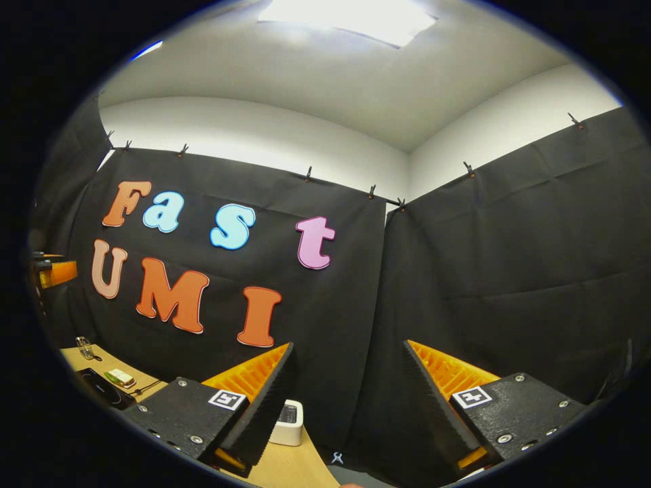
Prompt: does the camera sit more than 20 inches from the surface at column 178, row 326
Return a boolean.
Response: true

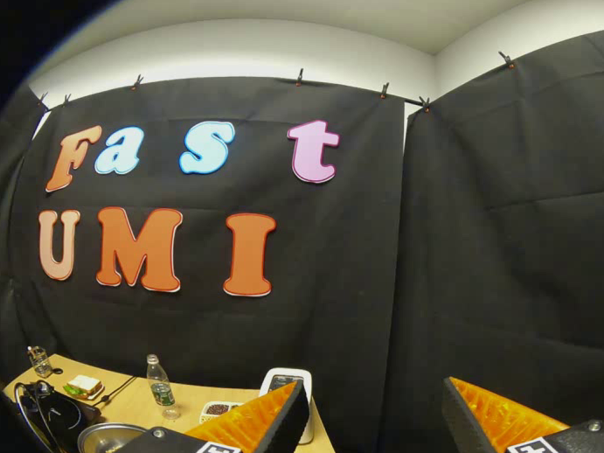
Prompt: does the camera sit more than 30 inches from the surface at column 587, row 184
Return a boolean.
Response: false

